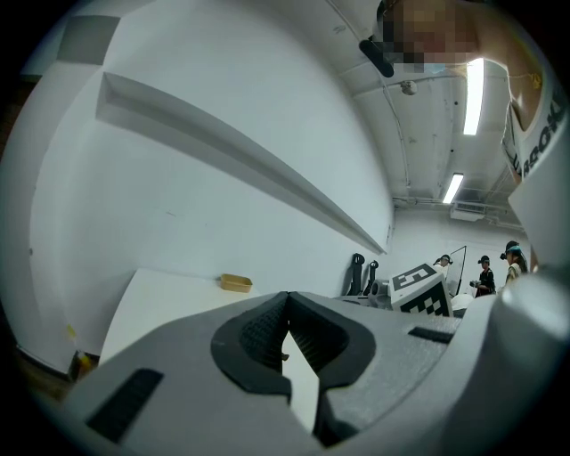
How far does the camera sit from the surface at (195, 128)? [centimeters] The estimated depth of the surface at (195, 128) from the camera is 54.8 cm.
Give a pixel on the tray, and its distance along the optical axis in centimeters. (236, 284), 65.4 cm
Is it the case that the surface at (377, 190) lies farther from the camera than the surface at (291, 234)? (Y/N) Y
